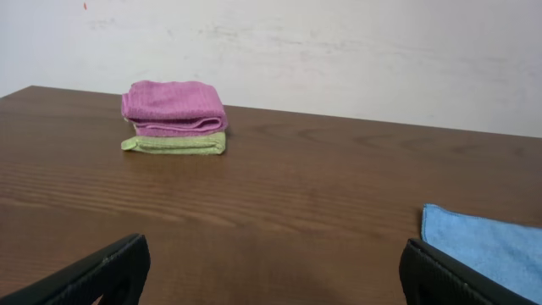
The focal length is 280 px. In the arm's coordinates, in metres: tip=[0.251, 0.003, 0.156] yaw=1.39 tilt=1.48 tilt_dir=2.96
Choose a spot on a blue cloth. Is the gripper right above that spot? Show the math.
Blue cloth: at (495, 246)
Where the gripper would land: below the picture
Offset right in the picture ≈ 0.290 m
Offset up in the picture ≈ 0.165 m
Picture right, in the arm's axes = (cos(yaw), sin(yaw)) = (cos(1.39), sin(1.39)) = (0.180, 0.984)
Picture up, in the arm's axes = (-sin(yaw), cos(yaw)) = (-0.984, 0.180)
Move = offset right × picture right + offset up × picture up = 0.290 × (0.180, 0.984) + 0.165 × (-0.984, 0.180) = (-0.110, 0.315) m
Goal = tip + move = (0.251, 0.003) + (-0.110, 0.315) = (0.141, 0.318) m
Length of the move = √((-0.110)² + 0.315²) = 0.334 m
Lined up (within 0.02 m)? 0.334 ≥ 0.02, so no
